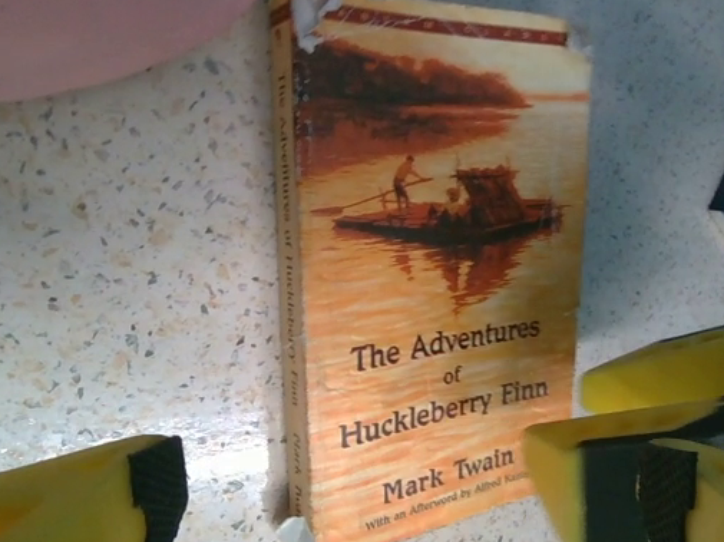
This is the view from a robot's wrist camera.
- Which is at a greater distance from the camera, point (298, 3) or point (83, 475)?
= point (298, 3)
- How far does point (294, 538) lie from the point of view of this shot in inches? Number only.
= 7.3
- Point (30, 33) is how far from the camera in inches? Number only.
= 5.3
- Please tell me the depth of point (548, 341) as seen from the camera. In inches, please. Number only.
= 8.0
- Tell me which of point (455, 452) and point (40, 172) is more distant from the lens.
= point (455, 452)
